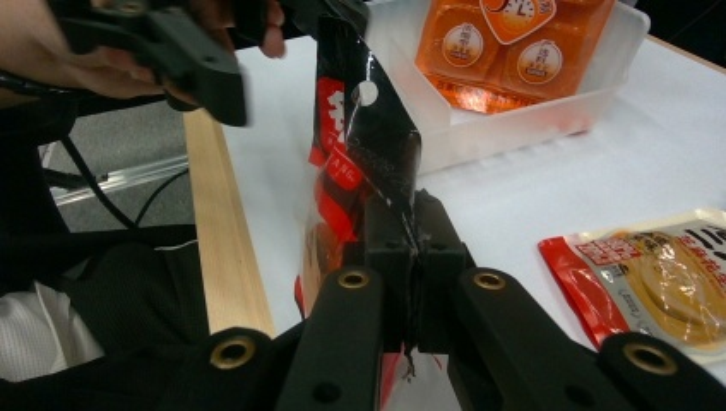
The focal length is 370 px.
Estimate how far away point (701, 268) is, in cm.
22.2
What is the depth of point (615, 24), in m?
0.30
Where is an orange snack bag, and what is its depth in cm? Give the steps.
Position in the image: (507, 48)
Edges: (416, 56), (591, 56)
Size in the image = 591 - 416 = 175 px
Physical size ≈ 15.1 cm
Distance = focal length · physical size / size in the image = 370 · 15.1 / 175 = 31.9 cm
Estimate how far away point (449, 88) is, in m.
0.36
